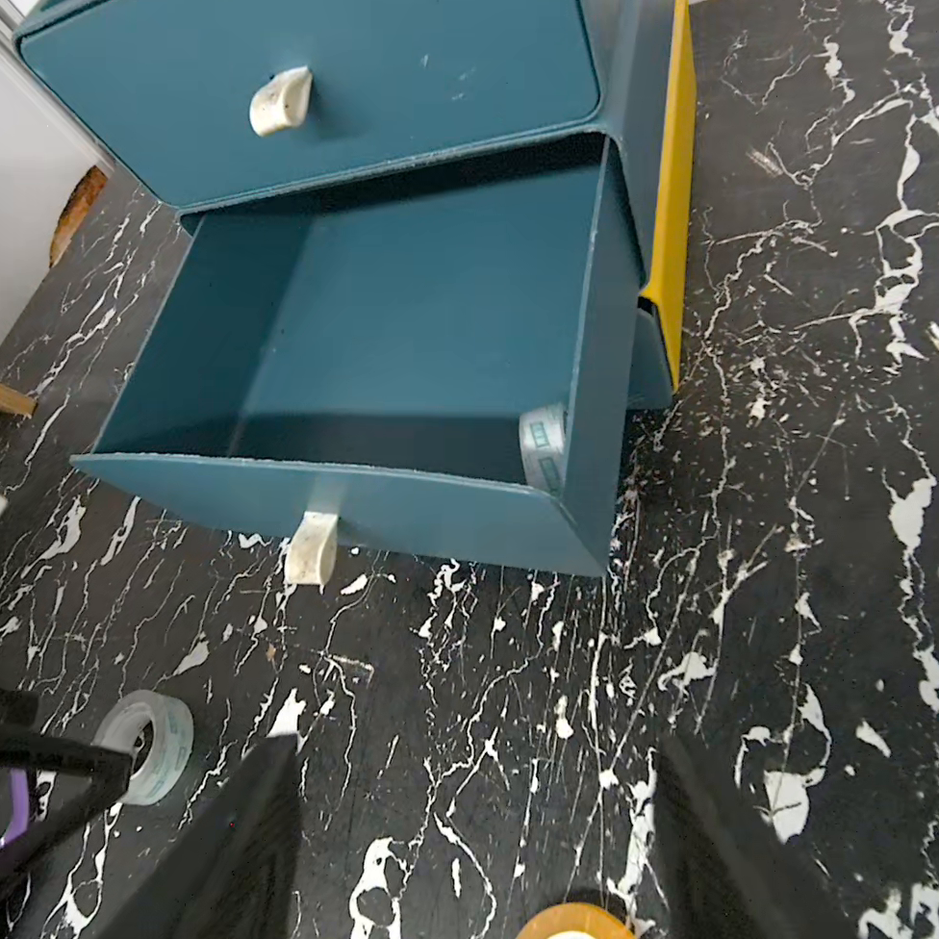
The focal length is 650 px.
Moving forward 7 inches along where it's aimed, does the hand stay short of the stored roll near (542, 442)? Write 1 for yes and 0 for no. 0
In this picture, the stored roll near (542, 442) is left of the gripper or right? Confirmed: right.
